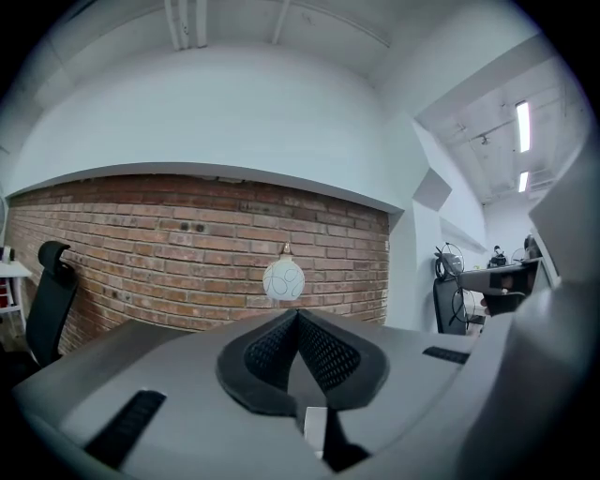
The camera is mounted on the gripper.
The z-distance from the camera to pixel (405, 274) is 69.3 cm.
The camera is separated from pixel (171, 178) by 49.1 cm.
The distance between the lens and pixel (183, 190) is 50.8 cm.
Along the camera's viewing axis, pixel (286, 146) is 52.1 cm out.
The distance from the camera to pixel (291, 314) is 9.9 cm.
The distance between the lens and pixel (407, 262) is 69.0 cm.
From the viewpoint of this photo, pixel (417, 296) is 60.9 cm away.
